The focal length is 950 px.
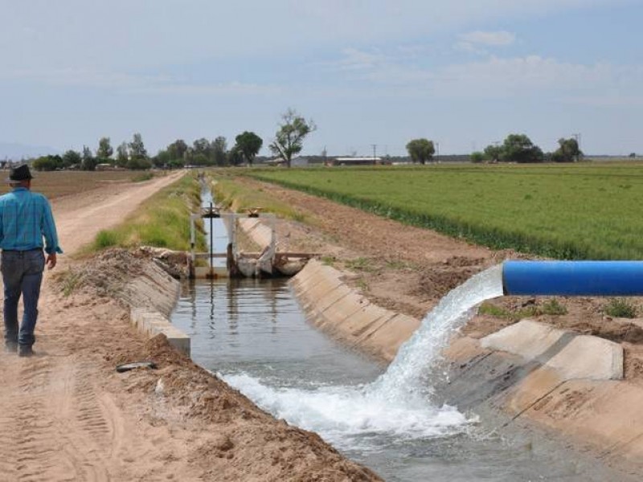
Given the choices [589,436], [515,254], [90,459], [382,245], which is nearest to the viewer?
[90,459]

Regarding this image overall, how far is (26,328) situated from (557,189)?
5009 cm

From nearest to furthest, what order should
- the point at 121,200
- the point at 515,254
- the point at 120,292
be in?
the point at 120,292 → the point at 515,254 → the point at 121,200

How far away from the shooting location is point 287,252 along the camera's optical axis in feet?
88.6

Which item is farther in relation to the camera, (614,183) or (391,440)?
(614,183)

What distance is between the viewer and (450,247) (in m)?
29.6

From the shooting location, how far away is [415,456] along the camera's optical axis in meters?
9.80

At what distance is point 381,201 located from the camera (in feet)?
166

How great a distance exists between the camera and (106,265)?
2034 centimetres

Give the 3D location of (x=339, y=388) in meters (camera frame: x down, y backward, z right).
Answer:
(2.03, -13.07, 0.25)

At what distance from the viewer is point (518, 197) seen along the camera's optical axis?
5012 centimetres

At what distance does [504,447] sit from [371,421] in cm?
179

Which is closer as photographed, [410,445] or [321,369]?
[410,445]

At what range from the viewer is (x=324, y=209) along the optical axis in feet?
169

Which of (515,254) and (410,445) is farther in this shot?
(515,254)

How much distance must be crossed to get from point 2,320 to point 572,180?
201 feet

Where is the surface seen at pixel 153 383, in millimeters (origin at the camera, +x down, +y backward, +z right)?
(1485, -9883, -1744)

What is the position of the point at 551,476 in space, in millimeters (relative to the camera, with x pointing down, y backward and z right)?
(2232, -8984, 2179)

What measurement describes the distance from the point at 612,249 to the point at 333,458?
15.7 m

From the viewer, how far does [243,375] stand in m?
14.0

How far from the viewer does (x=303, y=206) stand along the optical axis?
173 ft

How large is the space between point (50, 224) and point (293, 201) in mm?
46877

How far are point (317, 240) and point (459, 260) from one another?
801cm
